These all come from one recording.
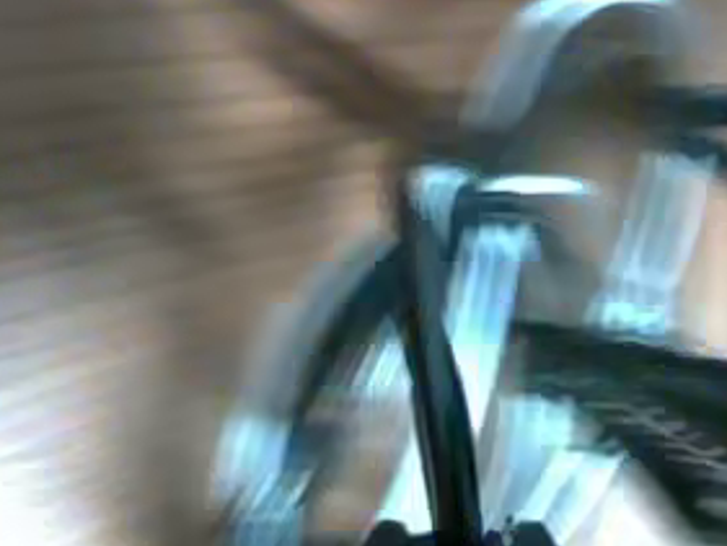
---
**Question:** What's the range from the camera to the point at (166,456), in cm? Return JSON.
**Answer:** {"answer_cm": 14.5}

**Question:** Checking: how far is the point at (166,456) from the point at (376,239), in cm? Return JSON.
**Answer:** {"answer_cm": 5.8}

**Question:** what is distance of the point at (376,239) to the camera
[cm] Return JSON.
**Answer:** {"answer_cm": 17.2}

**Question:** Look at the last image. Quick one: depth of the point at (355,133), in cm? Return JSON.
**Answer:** {"answer_cm": 16.0}

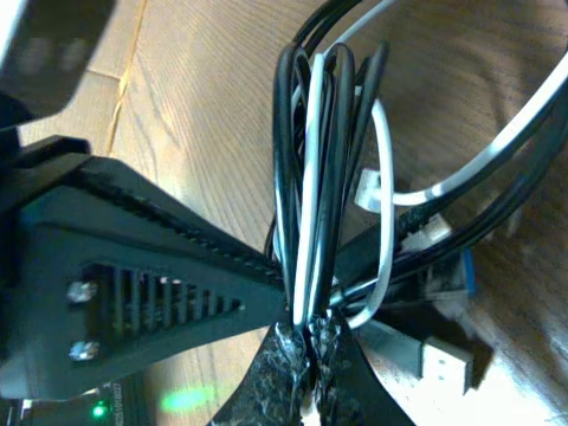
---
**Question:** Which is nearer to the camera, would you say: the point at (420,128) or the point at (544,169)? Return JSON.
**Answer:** {"answer": "point at (544,169)"}

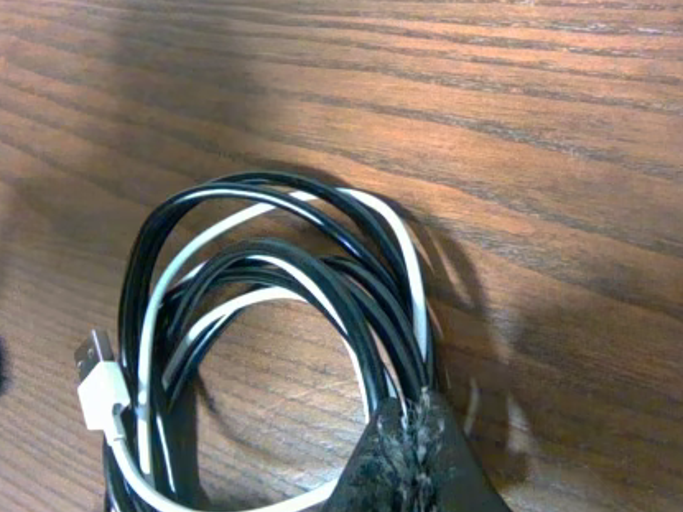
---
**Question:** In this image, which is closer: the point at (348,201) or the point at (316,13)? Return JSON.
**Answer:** {"answer": "point at (348,201)"}

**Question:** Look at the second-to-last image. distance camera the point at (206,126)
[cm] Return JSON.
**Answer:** {"answer_cm": 30.8}

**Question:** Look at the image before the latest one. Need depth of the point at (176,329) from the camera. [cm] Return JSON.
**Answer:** {"answer_cm": 12.5}

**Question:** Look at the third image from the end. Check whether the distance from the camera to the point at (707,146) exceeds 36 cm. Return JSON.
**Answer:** {"answer": false}

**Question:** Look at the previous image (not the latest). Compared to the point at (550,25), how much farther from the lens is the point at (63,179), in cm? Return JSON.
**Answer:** {"answer_cm": 2.3}

